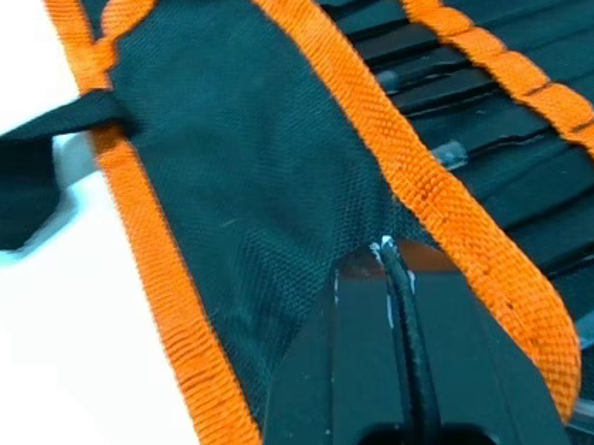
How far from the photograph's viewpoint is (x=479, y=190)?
112 mm

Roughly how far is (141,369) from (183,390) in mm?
12

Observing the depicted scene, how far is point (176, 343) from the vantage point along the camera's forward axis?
0.362 ft

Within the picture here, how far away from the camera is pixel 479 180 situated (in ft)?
0.374

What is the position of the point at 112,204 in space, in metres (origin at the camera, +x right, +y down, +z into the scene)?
(-0.044, -0.004, 0.138)

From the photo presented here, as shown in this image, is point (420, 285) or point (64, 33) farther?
point (64, 33)

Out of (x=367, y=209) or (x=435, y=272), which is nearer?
(x=435, y=272)

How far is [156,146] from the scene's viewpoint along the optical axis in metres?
0.137

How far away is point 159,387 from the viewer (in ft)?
0.351

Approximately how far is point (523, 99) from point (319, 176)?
0.053 m

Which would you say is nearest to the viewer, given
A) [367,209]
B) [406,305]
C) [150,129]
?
[406,305]

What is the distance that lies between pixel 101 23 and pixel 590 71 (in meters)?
0.127

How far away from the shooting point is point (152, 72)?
145mm

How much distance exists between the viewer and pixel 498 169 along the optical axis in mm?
116

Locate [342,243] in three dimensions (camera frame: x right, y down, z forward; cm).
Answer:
(0.9, 0.4, 10.9)

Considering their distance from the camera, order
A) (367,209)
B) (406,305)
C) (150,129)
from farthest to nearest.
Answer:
(150,129) > (367,209) > (406,305)

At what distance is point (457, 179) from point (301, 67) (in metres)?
0.043

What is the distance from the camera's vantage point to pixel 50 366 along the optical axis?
11.7 cm

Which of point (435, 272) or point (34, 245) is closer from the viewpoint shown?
point (435, 272)

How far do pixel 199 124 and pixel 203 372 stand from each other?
5.9 centimetres

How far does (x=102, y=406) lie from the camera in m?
0.109

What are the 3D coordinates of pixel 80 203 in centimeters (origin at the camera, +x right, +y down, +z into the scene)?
(-5.3, -0.5, 14.1)

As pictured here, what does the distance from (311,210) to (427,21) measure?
6.9 cm
